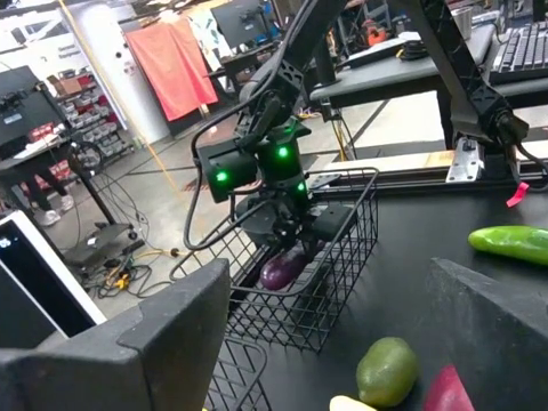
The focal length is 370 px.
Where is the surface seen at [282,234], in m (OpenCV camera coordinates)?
(0.013, 0.042, 0.533)

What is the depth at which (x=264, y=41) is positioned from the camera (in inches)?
171.55

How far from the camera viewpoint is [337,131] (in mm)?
1284

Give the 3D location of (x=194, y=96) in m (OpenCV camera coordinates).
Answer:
(-1.253, -1.731, 5.966)

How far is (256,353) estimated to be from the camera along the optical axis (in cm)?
49.7

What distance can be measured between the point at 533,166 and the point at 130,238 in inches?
130.34

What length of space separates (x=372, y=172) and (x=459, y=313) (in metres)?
0.748

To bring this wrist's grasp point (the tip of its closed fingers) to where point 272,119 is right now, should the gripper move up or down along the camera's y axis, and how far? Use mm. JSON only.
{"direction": "up", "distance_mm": 127}

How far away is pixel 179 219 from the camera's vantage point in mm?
3445

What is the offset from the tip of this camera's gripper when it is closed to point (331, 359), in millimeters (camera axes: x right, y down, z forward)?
(53, 166, 333)

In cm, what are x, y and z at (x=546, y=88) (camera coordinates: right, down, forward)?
(60.5, -26.0, 78.0)

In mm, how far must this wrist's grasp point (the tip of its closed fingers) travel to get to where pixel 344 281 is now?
465

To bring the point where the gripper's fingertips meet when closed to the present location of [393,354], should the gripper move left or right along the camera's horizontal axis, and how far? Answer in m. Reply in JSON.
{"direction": "right", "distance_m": 0.103}

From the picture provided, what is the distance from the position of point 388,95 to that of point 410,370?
838 mm

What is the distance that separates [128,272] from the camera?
2880 millimetres

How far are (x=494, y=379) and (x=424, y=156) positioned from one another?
0.819 metres

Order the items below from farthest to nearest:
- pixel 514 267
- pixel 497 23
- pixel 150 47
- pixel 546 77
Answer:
pixel 150 47, pixel 497 23, pixel 546 77, pixel 514 267

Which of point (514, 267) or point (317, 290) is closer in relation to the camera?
point (514, 267)

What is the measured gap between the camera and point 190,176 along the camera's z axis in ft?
14.713

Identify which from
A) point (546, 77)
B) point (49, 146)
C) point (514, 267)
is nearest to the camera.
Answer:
point (514, 267)

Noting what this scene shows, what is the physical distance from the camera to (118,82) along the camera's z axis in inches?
220.21

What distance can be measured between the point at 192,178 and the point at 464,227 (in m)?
4.022

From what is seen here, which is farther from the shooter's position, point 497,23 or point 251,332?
point 497,23

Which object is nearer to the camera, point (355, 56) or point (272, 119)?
point (272, 119)

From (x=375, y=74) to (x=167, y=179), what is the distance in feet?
13.028

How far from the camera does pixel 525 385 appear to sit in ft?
0.207

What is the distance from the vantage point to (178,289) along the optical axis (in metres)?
0.084
